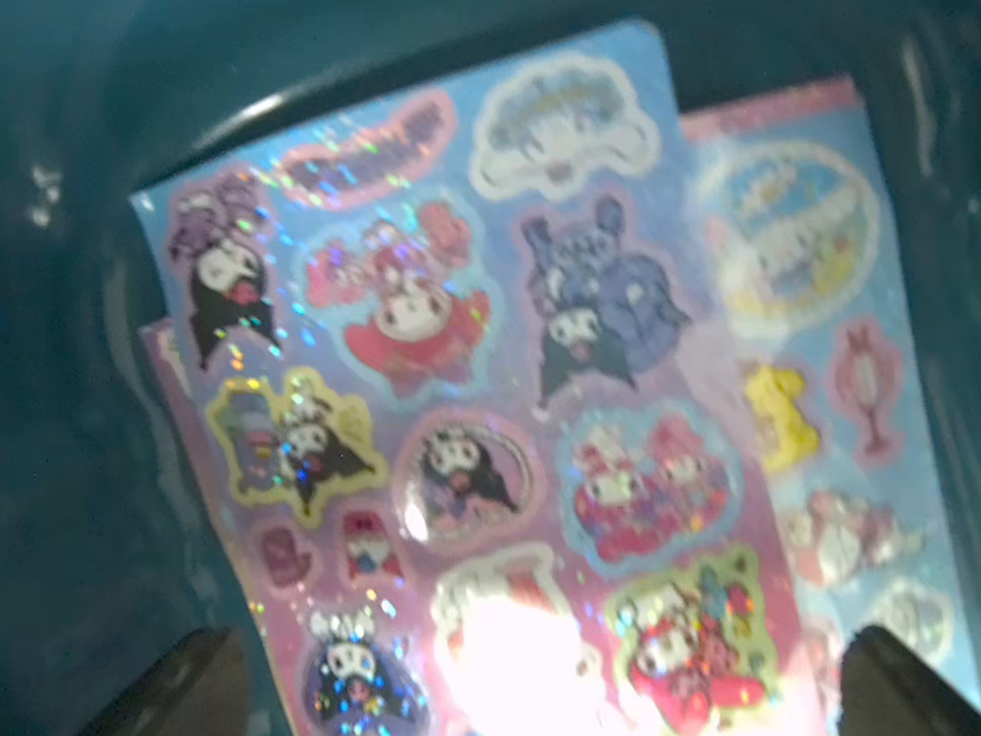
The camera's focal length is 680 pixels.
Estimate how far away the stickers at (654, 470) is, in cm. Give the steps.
Physical size ≈ 11.4 cm
Edges: (227, 560), (925, 413)
Size in the image = √((925 − 227)² + (560 − 413)²) = 713 px
Distance from the camera = focal length × physical size / size in the image = 680 × 11.4 / 713 = 10.9 cm
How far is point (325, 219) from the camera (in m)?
0.104
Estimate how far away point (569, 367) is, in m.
0.105
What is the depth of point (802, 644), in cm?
10.7
